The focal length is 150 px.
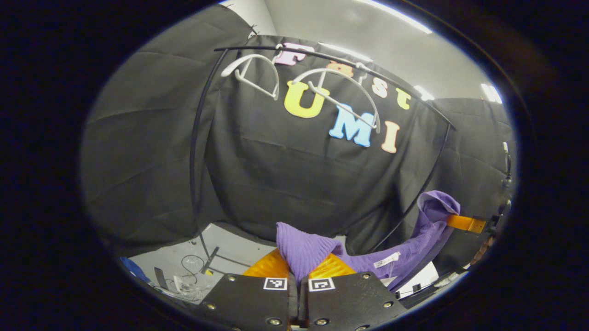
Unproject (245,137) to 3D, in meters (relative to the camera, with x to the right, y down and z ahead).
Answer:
(-0.344, -0.236, 0.964)

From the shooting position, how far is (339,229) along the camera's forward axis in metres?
1.252

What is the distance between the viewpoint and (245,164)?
1.005 m

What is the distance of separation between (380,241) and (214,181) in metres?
1.152

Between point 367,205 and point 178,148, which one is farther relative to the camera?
point 367,205

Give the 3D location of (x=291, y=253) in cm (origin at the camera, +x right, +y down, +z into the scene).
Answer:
(-0.3, 7.6, 9.6)

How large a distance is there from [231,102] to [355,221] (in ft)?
5.309

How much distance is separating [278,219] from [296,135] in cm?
72.6

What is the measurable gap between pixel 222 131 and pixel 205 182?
442 mm

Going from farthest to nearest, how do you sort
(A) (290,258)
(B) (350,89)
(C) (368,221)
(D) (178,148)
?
(C) (368,221), (B) (350,89), (D) (178,148), (A) (290,258)

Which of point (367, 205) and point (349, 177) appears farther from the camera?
point (367, 205)

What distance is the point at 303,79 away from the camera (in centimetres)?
95.7

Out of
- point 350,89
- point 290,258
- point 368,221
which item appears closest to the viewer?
point 290,258

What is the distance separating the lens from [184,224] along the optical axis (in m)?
0.738

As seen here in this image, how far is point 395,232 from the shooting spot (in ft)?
2.776

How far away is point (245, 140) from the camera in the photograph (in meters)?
0.968

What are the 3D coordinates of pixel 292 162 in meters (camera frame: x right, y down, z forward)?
(-0.020, -0.036, 1.033)

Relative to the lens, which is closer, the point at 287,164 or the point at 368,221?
the point at 287,164

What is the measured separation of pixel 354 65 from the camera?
0.290 meters

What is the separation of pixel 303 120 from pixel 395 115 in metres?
0.887

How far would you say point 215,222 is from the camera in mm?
1015

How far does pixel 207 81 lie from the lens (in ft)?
1.129

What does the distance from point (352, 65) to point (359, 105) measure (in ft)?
2.744
